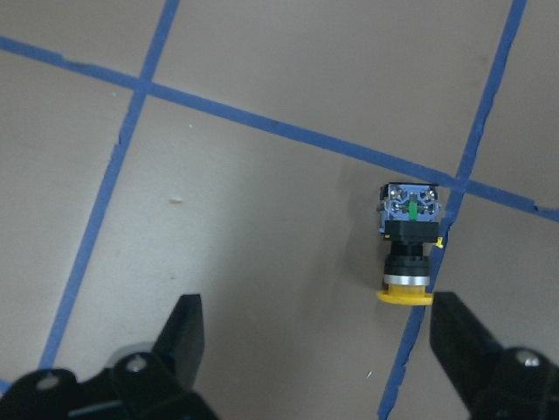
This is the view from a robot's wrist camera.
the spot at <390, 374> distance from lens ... 29 centimetres
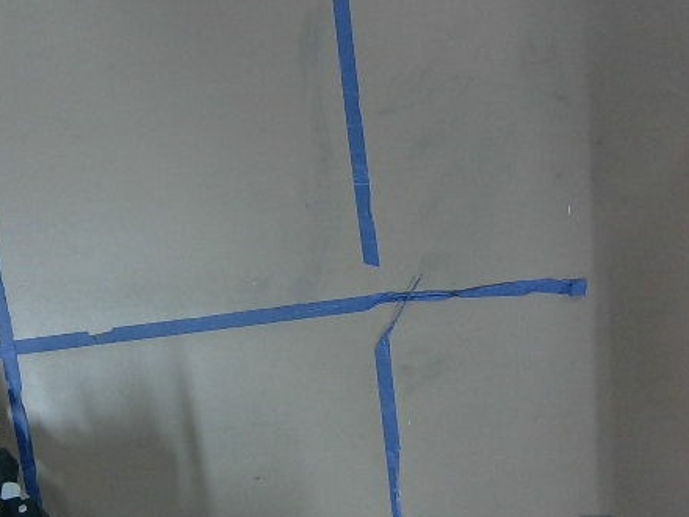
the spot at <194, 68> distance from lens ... 45 centimetres
